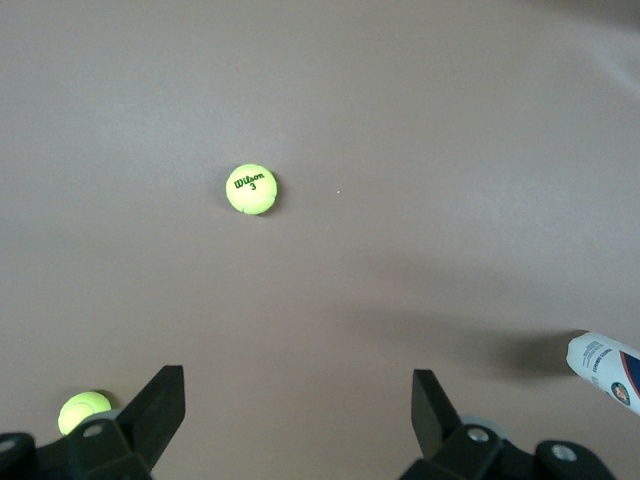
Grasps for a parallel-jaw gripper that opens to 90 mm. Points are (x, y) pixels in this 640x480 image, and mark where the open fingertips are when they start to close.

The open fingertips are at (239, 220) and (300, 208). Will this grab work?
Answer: No

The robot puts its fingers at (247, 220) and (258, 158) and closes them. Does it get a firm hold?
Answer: Yes

